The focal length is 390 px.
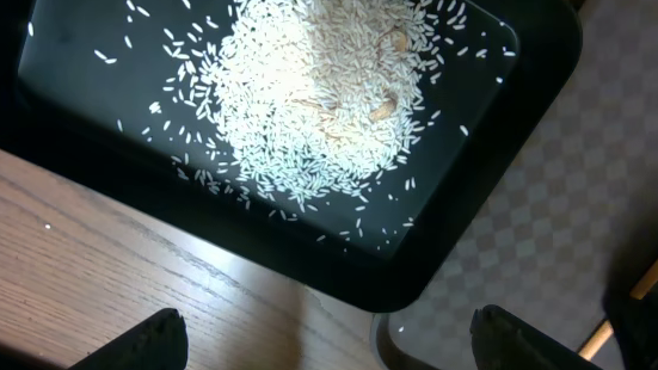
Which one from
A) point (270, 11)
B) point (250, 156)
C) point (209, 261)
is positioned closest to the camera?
point (270, 11)

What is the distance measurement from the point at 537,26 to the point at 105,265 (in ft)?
0.975

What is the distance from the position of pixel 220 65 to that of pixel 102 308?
18.8cm

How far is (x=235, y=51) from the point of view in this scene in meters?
0.215

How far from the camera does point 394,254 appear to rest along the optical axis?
0.838 feet

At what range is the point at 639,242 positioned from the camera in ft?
0.848

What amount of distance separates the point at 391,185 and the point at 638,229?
17.0 centimetres

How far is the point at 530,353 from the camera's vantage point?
0.227 feet

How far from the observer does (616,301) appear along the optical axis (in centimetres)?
26.8

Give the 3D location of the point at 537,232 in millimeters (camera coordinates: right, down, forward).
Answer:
(137, 31, 254)

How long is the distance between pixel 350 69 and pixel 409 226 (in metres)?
0.105

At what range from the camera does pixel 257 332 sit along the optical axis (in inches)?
10.88

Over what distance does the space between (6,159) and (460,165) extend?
10.86 inches

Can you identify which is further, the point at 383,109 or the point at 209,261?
the point at 209,261

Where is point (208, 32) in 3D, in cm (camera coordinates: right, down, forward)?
(-6.6, -8.3, 21.2)

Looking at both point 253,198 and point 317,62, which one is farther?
point 253,198

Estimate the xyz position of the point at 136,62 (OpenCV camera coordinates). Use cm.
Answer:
(-10.8, -6.9, 21.7)

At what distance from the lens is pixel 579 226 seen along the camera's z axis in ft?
0.831

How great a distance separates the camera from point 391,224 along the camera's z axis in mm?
251

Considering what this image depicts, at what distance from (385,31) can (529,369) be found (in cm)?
18.7

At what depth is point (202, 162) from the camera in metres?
0.235

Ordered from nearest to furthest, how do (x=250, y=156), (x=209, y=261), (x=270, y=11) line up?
(x=270, y=11)
(x=250, y=156)
(x=209, y=261)

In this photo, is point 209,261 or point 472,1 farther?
point 209,261
